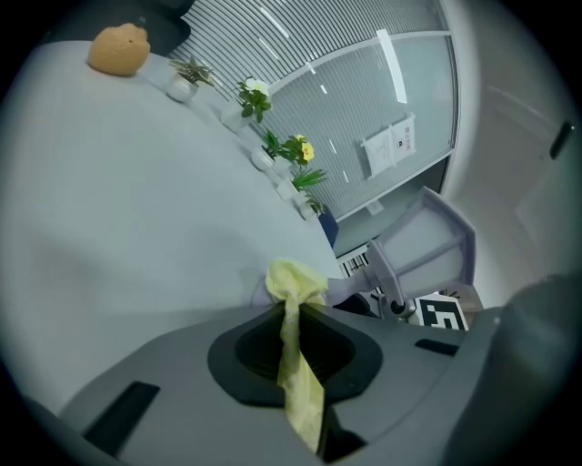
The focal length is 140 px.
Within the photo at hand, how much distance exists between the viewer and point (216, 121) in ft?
0.841

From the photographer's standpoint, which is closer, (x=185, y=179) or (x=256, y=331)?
(x=256, y=331)

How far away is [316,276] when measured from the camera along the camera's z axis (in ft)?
0.354

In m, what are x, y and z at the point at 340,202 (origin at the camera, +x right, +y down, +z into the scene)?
(0.449, -0.286, 1.135)

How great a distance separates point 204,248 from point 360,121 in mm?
1015

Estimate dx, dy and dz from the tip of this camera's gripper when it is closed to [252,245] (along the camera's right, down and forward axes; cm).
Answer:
(-5.1, -4.2, 4.9)

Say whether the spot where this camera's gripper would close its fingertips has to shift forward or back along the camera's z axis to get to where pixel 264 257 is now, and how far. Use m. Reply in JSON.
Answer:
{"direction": "forward", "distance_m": 0.056}

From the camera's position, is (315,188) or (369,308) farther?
(315,188)

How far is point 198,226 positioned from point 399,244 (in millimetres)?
156

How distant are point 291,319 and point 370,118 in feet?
3.504

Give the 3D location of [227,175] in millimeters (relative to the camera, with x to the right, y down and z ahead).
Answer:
(-93, -92, 190)

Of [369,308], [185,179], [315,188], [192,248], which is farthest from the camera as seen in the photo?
[315,188]

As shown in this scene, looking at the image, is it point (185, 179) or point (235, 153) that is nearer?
point (185, 179)

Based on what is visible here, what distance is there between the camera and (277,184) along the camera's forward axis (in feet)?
1.322

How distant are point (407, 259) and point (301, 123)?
2.738 ft

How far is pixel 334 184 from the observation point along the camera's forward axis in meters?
0.981

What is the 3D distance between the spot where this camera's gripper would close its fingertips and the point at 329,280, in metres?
0.031

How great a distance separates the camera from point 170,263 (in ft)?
0.240

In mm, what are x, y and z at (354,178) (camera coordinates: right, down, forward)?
(509, -442, 968)

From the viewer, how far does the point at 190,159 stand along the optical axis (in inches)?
5.24

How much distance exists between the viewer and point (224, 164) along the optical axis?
0.645ft

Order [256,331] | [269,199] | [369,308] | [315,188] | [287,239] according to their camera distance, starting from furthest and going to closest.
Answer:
[315,188], [269,199], [287,239], [369,308], [256,331]

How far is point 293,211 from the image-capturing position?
389 mm

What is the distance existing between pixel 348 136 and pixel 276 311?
39.07 inches

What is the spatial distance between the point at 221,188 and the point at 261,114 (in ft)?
0.902

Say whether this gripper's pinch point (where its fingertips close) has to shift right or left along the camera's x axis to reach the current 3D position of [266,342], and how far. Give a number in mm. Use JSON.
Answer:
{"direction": "left", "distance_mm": 22}

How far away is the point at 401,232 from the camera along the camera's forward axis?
7.7cm
